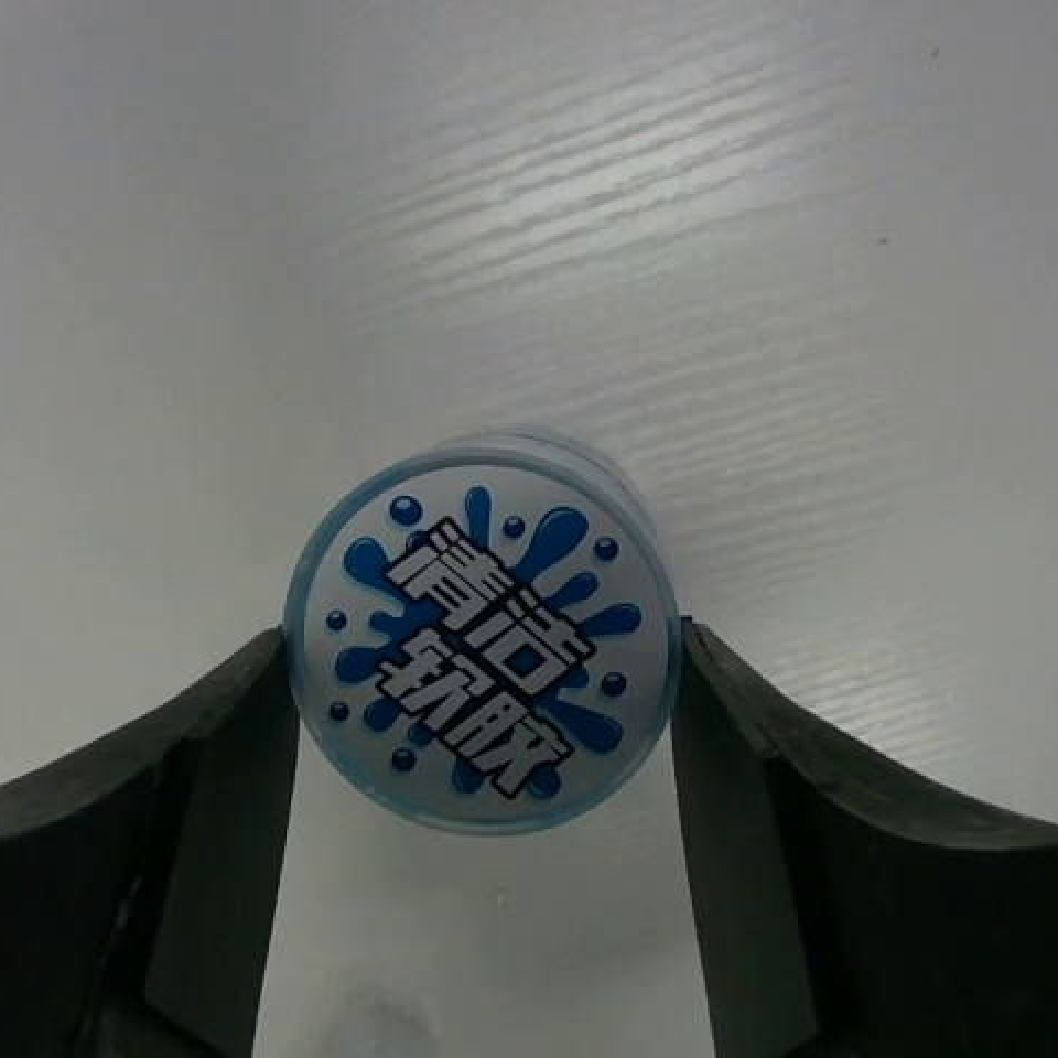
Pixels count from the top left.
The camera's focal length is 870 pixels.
How wide should I open the fingers to get around the blue-splash printed lid at (483, 633)?
=> Probably around 6.0 centimetres.
